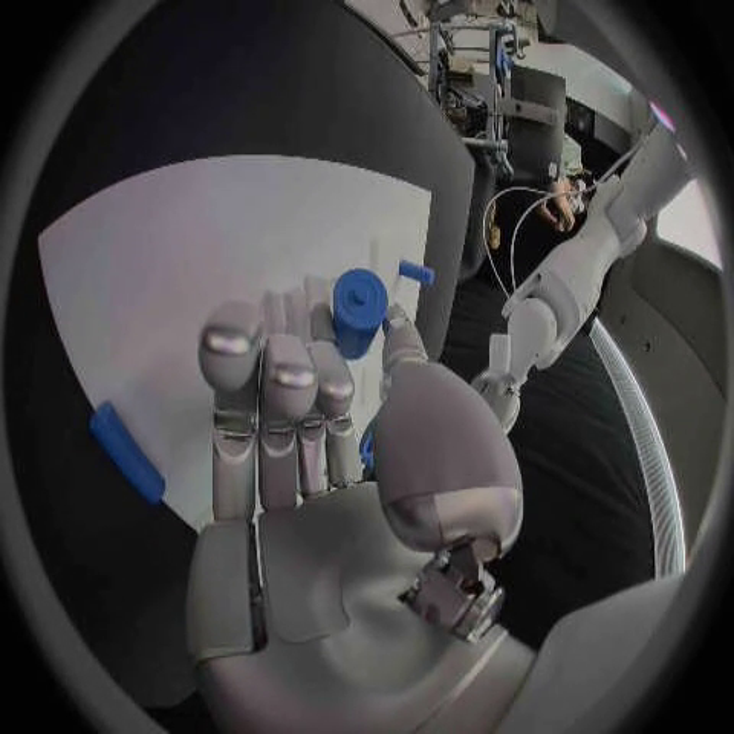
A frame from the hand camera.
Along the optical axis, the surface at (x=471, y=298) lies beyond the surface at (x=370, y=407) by 176.3 centimetres.
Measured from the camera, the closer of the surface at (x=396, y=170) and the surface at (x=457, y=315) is the surface at (x=396, y=170).
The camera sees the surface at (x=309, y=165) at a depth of 10.8 centimetres.
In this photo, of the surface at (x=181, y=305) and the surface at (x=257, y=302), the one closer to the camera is the surface at (x=181, y=305).
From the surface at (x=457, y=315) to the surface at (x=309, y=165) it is 195.1 centimetres.
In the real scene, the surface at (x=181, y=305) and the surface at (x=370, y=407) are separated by 26.3 centimetres, point to point.
